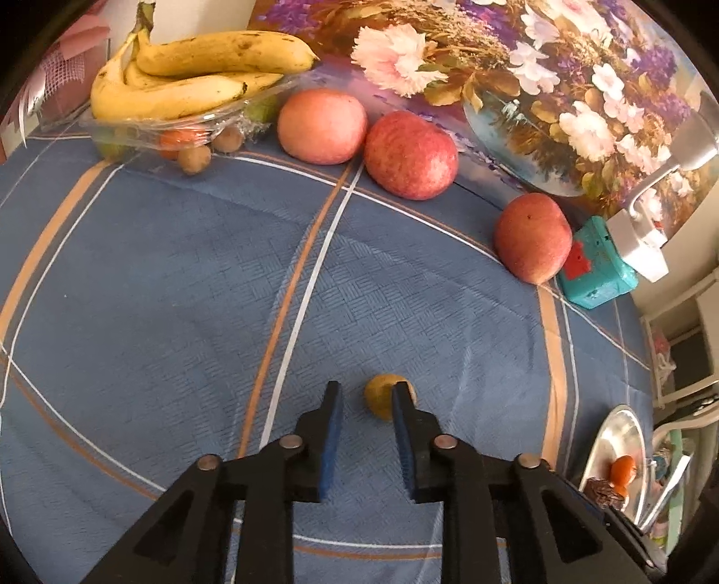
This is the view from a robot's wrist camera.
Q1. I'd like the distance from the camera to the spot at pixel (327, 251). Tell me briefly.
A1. 6.2 inches, roughly.

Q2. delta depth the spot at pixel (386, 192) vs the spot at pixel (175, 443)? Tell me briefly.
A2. Roughly 4.1 inches farther from the camera.

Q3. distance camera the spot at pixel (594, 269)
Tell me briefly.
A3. Depth: 8.0 inches.

